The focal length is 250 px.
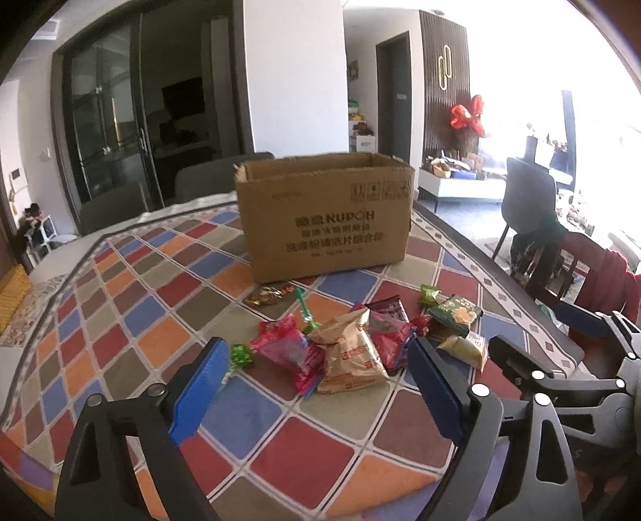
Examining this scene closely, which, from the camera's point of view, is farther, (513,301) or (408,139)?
(408,139)

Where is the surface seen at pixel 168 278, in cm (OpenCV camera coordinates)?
(-26.0, 0.9, 37.7)

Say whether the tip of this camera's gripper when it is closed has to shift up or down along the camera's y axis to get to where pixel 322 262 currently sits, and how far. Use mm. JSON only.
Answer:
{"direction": "up", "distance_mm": 49}

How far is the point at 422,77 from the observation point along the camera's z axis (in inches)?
69.70

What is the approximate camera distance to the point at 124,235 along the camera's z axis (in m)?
0.567

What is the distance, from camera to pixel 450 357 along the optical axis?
229 millimetres

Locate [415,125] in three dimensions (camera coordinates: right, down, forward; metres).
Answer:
(1.083, -1.625, 2.213)

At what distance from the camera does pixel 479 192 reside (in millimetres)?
2208

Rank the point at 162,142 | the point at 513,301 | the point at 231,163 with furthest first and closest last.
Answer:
the point at 162,142
the point at 231,163
the point at 513,301

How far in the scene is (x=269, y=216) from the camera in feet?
0.932

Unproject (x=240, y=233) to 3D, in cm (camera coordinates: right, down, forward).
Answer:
(-15.8, -8.1, 48.7)

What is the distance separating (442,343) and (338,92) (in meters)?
1.527

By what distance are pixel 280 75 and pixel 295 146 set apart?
0.474m

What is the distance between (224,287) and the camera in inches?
13.75

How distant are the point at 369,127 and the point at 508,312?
12.592 ft

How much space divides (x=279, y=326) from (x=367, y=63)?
408.4cm

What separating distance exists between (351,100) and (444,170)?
257.0 cm

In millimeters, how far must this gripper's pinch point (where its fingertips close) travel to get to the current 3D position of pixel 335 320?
113

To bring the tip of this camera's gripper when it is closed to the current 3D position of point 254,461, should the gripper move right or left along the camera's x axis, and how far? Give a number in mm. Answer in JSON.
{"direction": "left", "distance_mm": 53}

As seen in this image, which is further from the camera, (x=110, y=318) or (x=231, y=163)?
(x=231, y=163)

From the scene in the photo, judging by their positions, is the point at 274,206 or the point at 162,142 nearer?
the point at 274,206

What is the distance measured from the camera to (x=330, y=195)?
283mm

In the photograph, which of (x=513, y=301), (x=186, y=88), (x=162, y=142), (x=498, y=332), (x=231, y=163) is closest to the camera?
(x=498, y=332)

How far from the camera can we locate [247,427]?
0.185m

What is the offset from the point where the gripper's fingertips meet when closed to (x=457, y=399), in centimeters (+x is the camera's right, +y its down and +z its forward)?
(4.7, 0.7, -6.6)

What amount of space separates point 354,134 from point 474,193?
207.5 cm

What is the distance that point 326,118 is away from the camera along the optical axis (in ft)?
4.254
